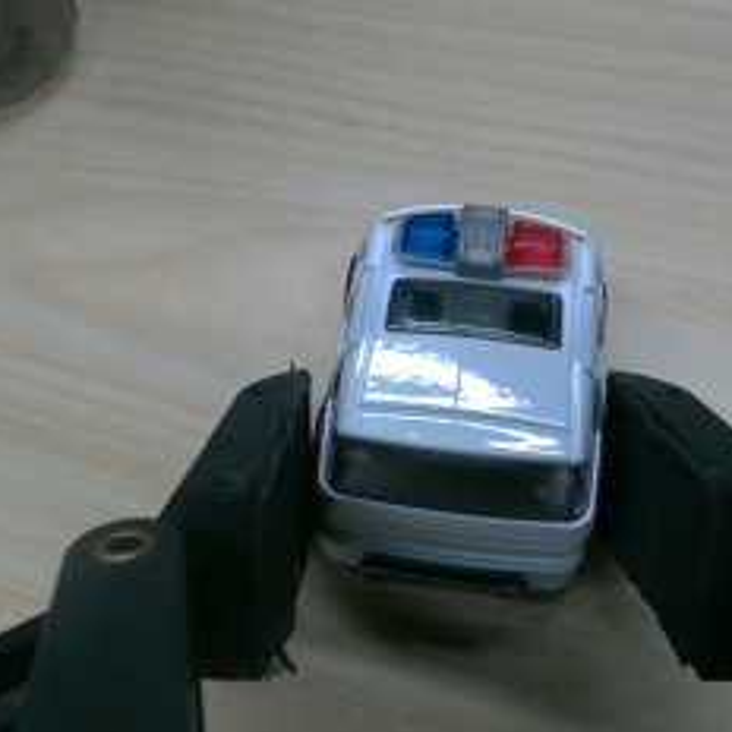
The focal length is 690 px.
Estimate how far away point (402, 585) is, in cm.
10.6
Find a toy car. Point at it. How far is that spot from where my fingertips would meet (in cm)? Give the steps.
Where the fingertips would meet: pixel (453, 418), depth ≈ 11.2 cm
Toy car: pixel (459, 421), depth ≈ 8.1 cm
Forward = object depth − fingertip depth = 8.1 − 11.2 = -3.1 cm
Right of the fingertips ≈ -0.2 cm
Down from the fingertips ≈ -0.1 cm
Straight-line distance = √(forward² + right² + down²) = √((-3.1)² + (-0.2)² + (-0.1)²) = 3.1 cm
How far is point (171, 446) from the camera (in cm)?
11.9
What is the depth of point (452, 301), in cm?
9.0
